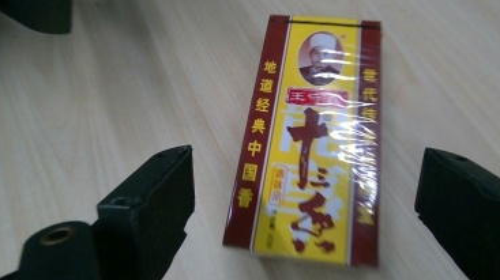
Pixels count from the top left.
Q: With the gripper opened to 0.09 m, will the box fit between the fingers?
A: Yes
